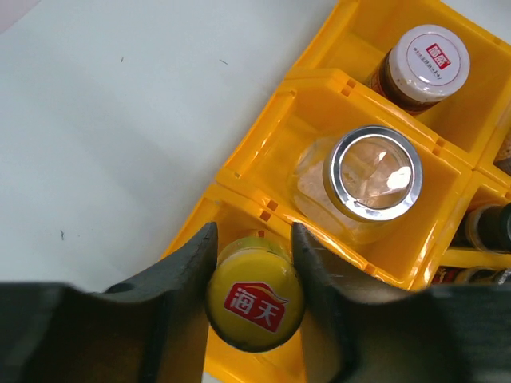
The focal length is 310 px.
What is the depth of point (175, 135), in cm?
31.9
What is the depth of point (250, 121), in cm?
32.7
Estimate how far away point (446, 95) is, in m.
0.240
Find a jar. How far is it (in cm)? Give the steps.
Pixel: (426, 67)
Edges: (393, 47), (454, 92)
Apparent size = sqrt((454 - 393)^2 + (92 - 47)^2) = 76 px
True size ≈ 5.8 cm
Depth = focal length * true size / apparent size = 310 * 5.8 / 76 = 23.7 cm
